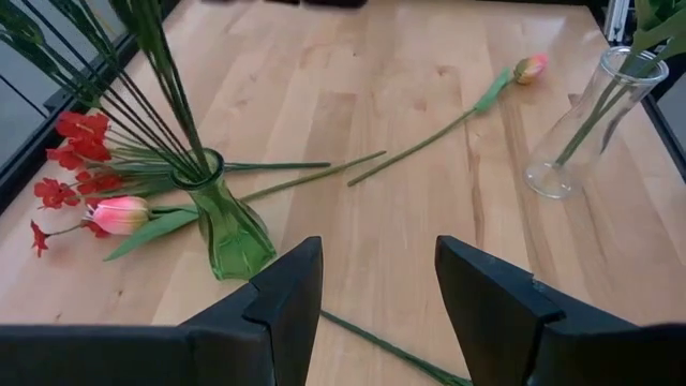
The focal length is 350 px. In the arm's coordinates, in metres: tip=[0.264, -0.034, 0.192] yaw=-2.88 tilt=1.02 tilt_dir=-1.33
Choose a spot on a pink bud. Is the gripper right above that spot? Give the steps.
Pink bud: pixel (120, 213)
Where the gripper would land: (353, 382)
Offset right in the image ~ -0.215 m
Offset up in the image ~ 0.132 m
Image right, in the arm's axes = (cos(yaw), sin(yaw)) = (cos(-2.88), sin(-2.88)) = (-0.966, -0.259)
Image up, in the arm's axes = (-sin(yaw), cos(yaw)) = (0.259, -0.966)
Move = offset right * image right + offset up * image up = -0.215 * (-0.966, -0.259) + 0.132 * (0.259, -0.966) = (0.242, -0.072) m
Target = tip + move = (0.264, -0.034) + (0.242, -0.072) = (0.506, -0.106) m
Distance to move = sqrt(0.242**2 + (-0.072)**2) = 0.252 m
Lined up (within 0.02 m)? 0.252 >= 0.02, so no
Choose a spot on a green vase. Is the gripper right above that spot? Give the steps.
Green vase: pixel (241, 251)
Where the gripper would land: (353, 382)
Offset right in the image ~ -0.099 m
Offset up in the image ~ 0.100 m
Image right, in the arm's axes = (cos(yaw), sin(yaw)) = (cos(-2.88), sin(-2.88)) = (-0.966, -0.259)
Image up, in the arm's axes = (-sin(yaw), cos(yaw)) = (0.259, -0.966)
Move = offset right * image right + offset up * image up = -0.099 * (-0.966, -0.259) + 0.100 * (0.259, -0.966) = (0.122, -0.071) m
Target = tip + move = (0.264, -0.034) + (0.122, -0.071) = (0.386, -0.105) m
Distance to move = sqrt(0.122**2 + (-0.071)**2) = 0.141 m
Lined up (within 0.02 m)? 0.141 >= 0.02, so no
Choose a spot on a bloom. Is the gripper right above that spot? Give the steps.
Bloom: pixel (50, 191)
Where the gripper would land: (353, 382)
Offset right in the image ~ -0.305 m
Offset up in the image ~ 0.168 m
Image right, in the arm's axes = (cos(yaw), sin(yaw)) = (cos(-2.88), sin(-2.88)) = (-0.966, -0.259)
Image up, in the arm's axes = (-sin(yaw), cos(yaw)) = (0.259, -0.966)
Move = offset right * image right + offset up * image up = -0.305 * (-0.966, -0.259) + 0.168 * (0.259, -0.966) = (0.338, -0.083) m
Target = tip + move = (0.264, -0.034) + (0.338, -0.083) = (0.602, -0.117) m
Distance to move = sqrt(0.338**2 + (-0.083)**2) = 0.348 m
Lined up (within 0.02 m)? 0.348 >= 0.02, so no
